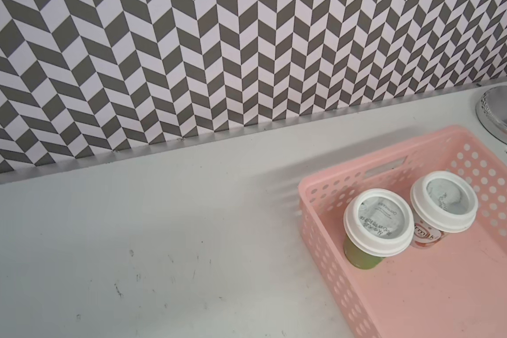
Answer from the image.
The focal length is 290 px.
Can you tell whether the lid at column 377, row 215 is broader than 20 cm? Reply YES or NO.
NO

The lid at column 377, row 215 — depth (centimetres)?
32.1 cm

